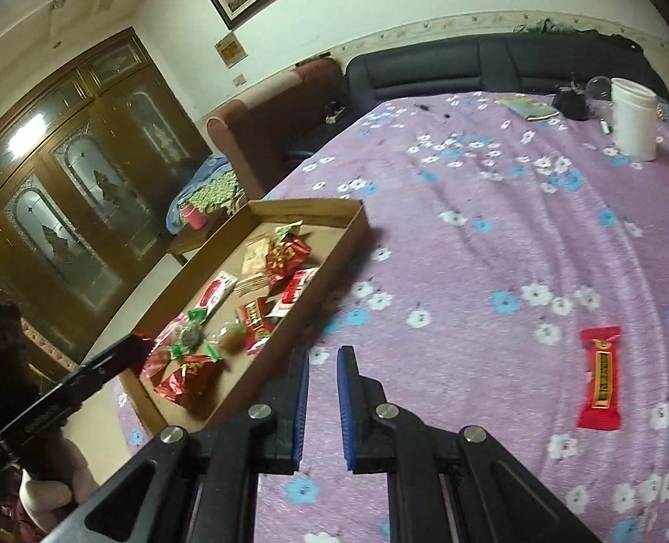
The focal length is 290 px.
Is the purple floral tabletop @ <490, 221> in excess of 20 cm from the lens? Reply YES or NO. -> YES
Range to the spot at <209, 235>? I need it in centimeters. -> 131.4 cm
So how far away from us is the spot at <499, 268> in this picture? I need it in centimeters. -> 21.5 cm
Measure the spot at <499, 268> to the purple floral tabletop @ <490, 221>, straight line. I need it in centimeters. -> 6.2 cm
